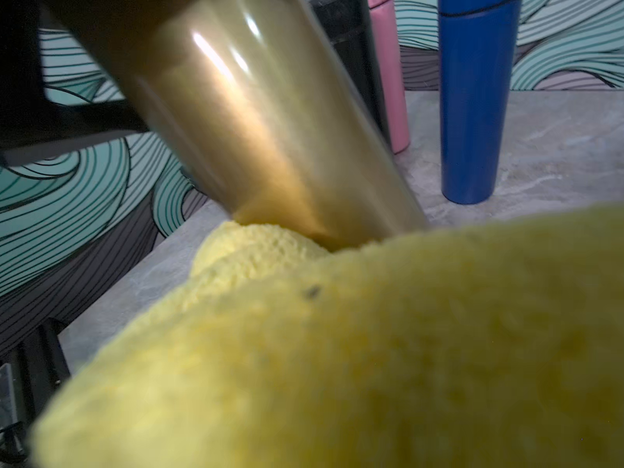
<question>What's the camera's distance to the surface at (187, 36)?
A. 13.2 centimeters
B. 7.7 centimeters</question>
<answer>B</answer>
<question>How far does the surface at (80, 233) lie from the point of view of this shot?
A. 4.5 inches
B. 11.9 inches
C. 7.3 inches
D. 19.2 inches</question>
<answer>D</answer>
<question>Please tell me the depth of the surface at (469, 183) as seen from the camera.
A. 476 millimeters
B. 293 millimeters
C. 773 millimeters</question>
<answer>B</answer>
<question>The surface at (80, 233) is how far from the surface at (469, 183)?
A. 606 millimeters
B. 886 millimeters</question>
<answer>A</answer>
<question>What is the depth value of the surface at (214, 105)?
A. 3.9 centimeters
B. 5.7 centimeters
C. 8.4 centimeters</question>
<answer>C</answer>
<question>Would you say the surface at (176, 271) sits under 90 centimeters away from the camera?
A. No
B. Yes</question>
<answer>B</answer>
